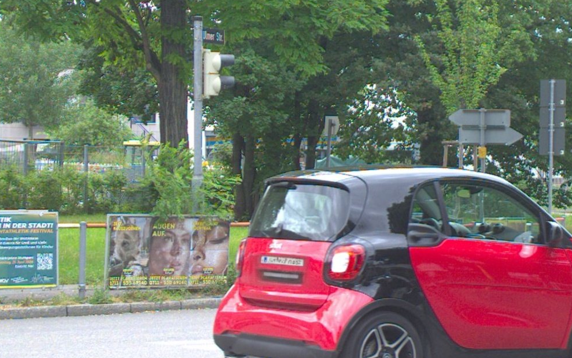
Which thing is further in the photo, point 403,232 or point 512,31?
point 512,31

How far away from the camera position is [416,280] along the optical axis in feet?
41.7

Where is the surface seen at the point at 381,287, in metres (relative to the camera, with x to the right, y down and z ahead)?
(0.61, 0.69, 12.63)

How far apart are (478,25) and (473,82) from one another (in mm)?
1246

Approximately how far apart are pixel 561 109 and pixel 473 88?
272cm

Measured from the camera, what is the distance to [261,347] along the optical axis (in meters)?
12.7

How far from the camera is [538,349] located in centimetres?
1318

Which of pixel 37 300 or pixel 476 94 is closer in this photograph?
pixel 37 300

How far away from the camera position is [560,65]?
5004 cm

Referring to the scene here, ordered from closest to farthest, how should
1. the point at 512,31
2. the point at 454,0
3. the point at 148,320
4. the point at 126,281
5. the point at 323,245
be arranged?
the point at 323,245, the point at 148,320, the point at 126,281, the point at 512,31, the point at 454,0

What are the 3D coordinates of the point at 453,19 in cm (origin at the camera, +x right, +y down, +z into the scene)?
(404, -380, 4774)

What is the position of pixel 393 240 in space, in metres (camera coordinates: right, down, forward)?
(0.69, 0.39, 12.71)

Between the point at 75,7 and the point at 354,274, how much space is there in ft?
55.9

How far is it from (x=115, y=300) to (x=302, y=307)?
11407 millimetres

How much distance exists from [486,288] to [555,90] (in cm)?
4108

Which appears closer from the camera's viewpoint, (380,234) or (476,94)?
(380,234)

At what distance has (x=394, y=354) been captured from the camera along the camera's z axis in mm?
12650

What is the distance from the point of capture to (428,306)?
502 inches

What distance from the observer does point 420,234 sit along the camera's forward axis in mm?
12740

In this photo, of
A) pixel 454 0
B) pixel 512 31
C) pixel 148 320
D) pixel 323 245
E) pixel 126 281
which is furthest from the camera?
pixel 454 0

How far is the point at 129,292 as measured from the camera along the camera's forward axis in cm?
2414

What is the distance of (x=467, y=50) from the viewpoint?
4828cm

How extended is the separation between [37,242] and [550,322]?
37.1ft
